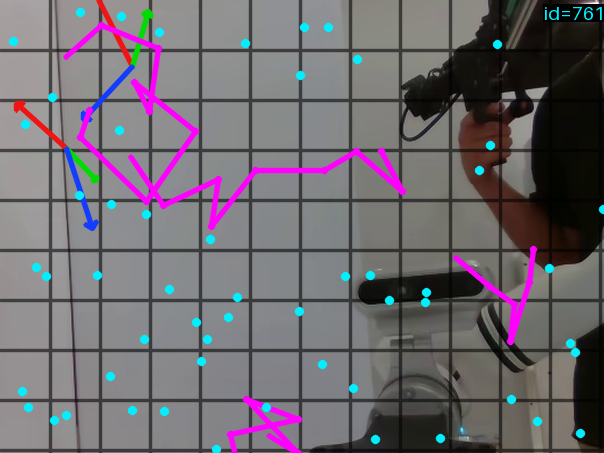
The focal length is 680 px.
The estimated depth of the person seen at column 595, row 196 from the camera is 0.948 meters.
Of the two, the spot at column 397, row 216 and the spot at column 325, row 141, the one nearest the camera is the spot at column 325, row 141.
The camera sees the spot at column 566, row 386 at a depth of 1.704 meters.
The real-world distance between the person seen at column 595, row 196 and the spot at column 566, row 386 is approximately 0.910 meters.
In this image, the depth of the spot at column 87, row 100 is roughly 0.875 meters.
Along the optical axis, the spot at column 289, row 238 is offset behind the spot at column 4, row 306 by 0.140 meters.
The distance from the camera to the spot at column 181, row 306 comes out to 0.854 meters.
